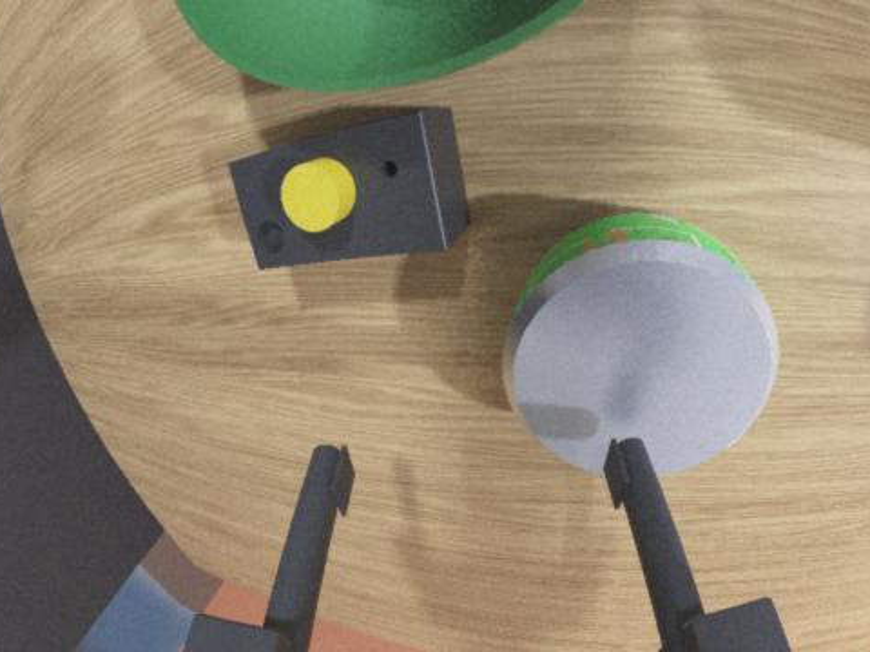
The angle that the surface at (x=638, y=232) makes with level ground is 89 deg.
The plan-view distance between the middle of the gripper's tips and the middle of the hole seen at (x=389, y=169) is 3.1 inches.
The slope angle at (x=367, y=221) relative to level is 0 deg.
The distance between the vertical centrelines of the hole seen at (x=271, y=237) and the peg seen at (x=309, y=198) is 1.1 inches.
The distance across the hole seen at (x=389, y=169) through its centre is 0.2 inches.
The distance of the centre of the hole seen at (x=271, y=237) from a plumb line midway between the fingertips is 3.6 inches.
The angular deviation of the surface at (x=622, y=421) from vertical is 90 deg.
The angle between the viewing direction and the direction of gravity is 35 deg.
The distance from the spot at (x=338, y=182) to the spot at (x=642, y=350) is 3.7 inches.
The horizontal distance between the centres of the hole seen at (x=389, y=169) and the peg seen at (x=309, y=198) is 0.9 inches.
